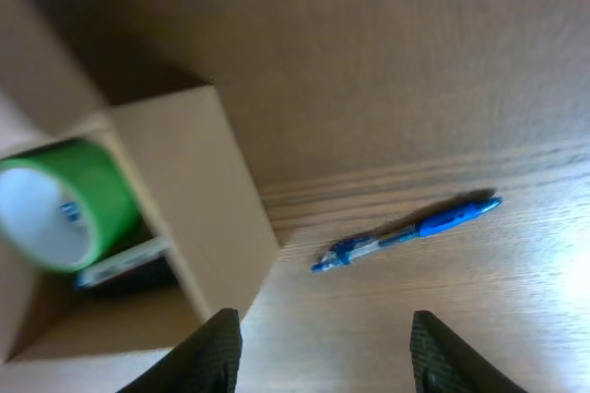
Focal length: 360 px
(1) Assuming x increases rightward, does the green-rimmed tape roll have a larger x-coordinate than the image's centre pixel?
Solution: no
(2) Would shifting the gripper slightly rightward, as seen by the camera, bring it nearer to the green-rimmed tape roll?
Solution: no
